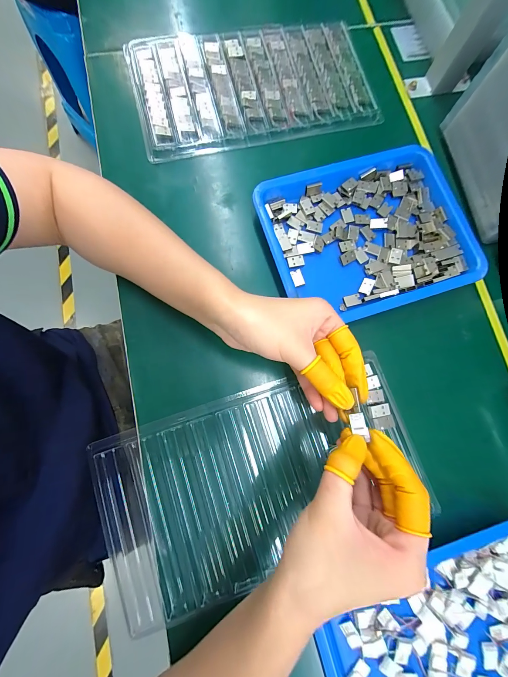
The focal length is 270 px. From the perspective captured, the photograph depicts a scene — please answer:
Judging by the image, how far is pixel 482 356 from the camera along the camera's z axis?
31.1cm

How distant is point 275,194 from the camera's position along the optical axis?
11.72 inches

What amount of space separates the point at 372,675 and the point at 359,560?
0.175 meters

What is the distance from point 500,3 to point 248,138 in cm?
27.6

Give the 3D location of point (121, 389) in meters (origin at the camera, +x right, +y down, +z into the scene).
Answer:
(-0.195, 0.075, 0.399)

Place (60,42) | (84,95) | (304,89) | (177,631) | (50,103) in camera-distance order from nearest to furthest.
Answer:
(177,631)
(304,89)
(60,42)
(84,95)
(50,103)

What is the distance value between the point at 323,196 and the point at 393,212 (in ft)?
0.273

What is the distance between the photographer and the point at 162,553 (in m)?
0.244

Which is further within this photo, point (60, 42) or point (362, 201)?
point (60, 42)

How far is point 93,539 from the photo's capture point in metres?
0.345

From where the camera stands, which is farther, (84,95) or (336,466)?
(84,95)

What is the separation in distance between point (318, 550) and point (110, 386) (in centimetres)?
34.7

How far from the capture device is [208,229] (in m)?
0.309

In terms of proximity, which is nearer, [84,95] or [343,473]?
[343,473]

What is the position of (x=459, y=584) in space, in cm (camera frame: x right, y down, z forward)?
(18.0, 21.5, 23.7)

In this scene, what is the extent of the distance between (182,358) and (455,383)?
308mm

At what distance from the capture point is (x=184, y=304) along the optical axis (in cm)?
23.8

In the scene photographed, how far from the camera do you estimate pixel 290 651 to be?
0.523 feet

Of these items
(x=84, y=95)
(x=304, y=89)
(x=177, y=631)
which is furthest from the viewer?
(x=84, y=95)

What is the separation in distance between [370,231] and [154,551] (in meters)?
0.388

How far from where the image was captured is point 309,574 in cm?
15.7

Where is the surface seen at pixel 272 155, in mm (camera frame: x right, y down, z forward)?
(22, -223, 330)

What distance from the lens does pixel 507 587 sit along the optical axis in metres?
0.236
